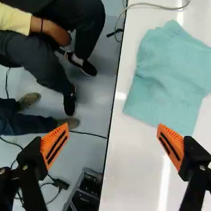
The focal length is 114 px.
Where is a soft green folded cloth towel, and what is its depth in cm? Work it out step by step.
Location: (175, 73)
Opposite edges: (136, 61), (208, 93)
Apparent span = sqrt((208 - 136)**2 + (93 - 61)**2) = 79 px
True span ~ 17.4 cm
Depth = focal length * true span / apparent span = 114 * 17.4 / 79 = 25.1 cm
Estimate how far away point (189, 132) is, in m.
0.245
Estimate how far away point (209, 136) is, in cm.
25.2
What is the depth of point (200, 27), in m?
0.289
